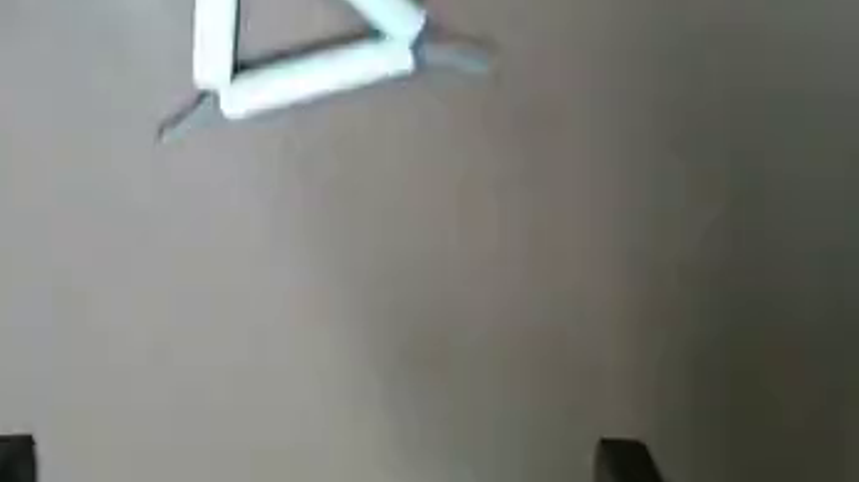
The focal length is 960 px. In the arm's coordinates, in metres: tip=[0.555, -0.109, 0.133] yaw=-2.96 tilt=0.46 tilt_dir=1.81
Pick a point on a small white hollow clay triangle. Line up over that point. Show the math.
Small white hollow clay triangle: at (298, 13)
Spot straight below the gripper: (335, 62)
Error right in the image ≈ -0.010 m
Error up in the image ≈ 0.013 m
Image right, in the arm's axes = (cos(yaw), sin(yaw)) = (cos(-2.96), sin(-2.96)) = (-0.984, -0.181)
Image up, in the arm's axes = (-sin(yaw), cos(yaw)) = (0.181, -0.984)
Move = error right × image right + error up × image up = -0.010 × (-0.984, -0.181) + 0.013 × (0.181, -0.984) = (0.012, -0.011) m
Target = tip + move = (0.555, -0.109) + (0.012, -0.011) = (0.567, -0.120) m
Distance to move = √(0.012² + (-0.011)²) = 0.016 m
Lined up before the move (within 0.02 m)? 0.016 < 0.02, so yes
